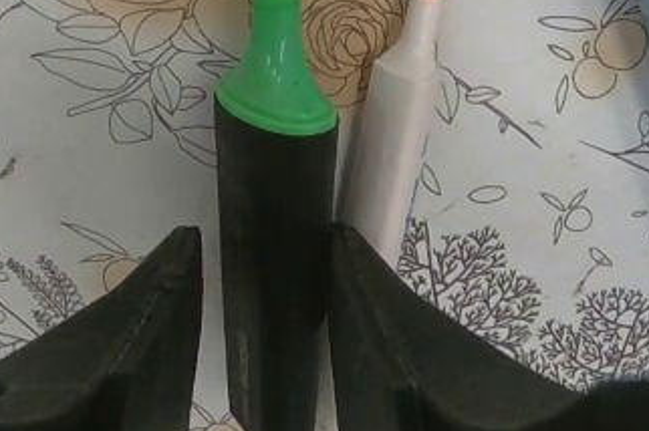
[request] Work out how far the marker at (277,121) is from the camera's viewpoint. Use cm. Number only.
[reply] 12.6
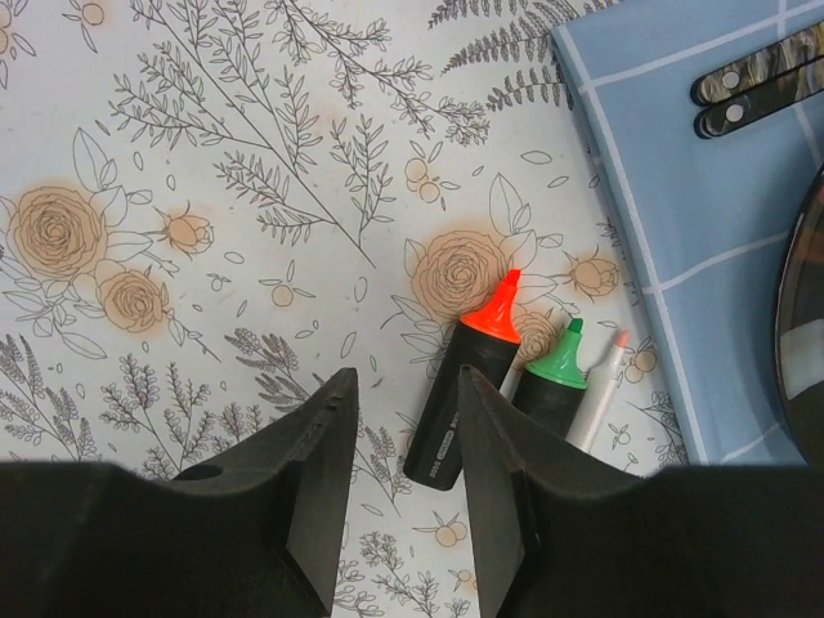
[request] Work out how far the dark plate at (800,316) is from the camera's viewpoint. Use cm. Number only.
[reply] 19.2
